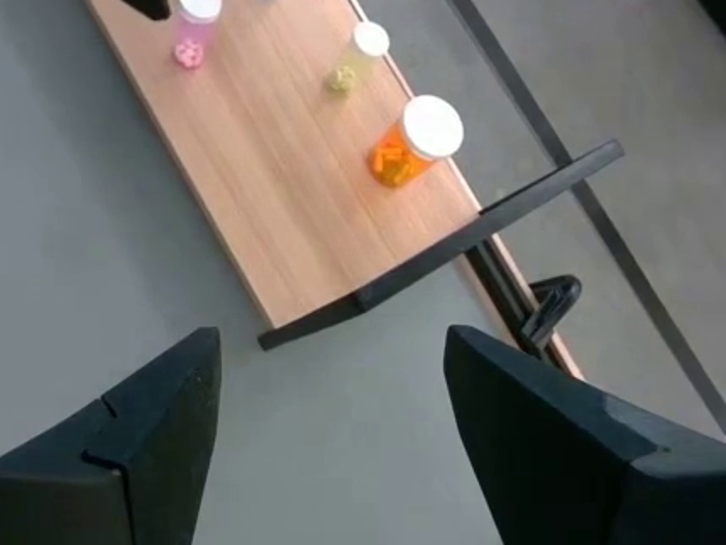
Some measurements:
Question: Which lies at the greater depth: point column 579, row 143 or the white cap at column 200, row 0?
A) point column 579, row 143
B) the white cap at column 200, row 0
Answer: A

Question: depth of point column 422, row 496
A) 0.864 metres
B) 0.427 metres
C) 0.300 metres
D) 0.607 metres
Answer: B

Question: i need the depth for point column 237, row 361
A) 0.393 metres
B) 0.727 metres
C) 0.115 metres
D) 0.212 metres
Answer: A

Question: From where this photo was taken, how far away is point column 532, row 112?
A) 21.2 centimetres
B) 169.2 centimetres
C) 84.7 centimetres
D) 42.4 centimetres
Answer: B

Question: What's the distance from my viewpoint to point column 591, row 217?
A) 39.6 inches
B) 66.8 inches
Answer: B

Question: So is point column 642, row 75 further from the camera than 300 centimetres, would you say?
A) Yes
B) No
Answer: B

